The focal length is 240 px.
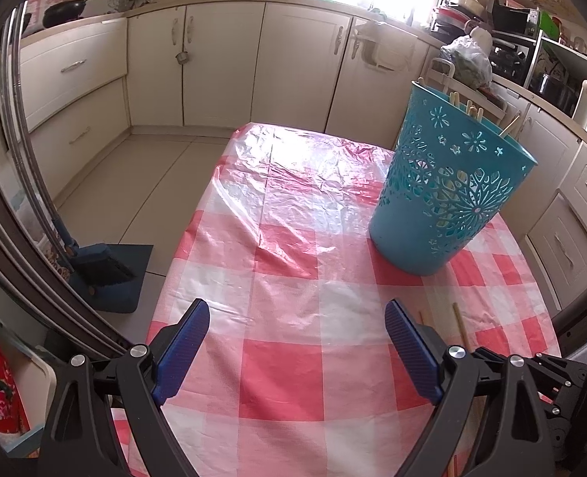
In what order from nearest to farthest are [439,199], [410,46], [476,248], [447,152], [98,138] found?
[447,152], [439,199], [476,248], [410,46], [98,138]

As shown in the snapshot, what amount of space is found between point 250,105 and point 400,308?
1.167 m

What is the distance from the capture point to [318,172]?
1.012 feet

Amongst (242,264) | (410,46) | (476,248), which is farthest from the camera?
(410,46)

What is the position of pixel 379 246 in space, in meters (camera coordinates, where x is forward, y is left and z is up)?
(0.233, -0.087, -0.009)

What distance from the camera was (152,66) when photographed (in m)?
0.814

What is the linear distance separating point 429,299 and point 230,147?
30.8cm

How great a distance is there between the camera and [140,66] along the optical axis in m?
0.797

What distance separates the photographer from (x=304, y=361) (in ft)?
0.494

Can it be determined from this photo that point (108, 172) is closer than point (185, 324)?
No

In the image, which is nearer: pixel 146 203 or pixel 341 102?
pixel 146 203

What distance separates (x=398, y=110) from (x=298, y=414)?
1214 mm

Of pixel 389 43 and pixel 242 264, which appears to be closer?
pixel 242 264

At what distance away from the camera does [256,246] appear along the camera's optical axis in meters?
0.210

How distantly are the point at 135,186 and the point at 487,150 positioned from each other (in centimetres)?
110.0

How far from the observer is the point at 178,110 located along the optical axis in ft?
3.361

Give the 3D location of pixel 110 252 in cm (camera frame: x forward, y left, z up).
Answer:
(39.0, 37.4, -2.9)

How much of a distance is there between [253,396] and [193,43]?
1242 millimetres

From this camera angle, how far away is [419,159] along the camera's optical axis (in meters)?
0.157

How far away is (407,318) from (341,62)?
1.100 meters

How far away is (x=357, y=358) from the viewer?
0.157m

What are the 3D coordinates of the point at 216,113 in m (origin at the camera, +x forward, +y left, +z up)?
(1.053, 0.389, 0.625)

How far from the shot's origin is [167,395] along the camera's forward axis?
61 millimetres
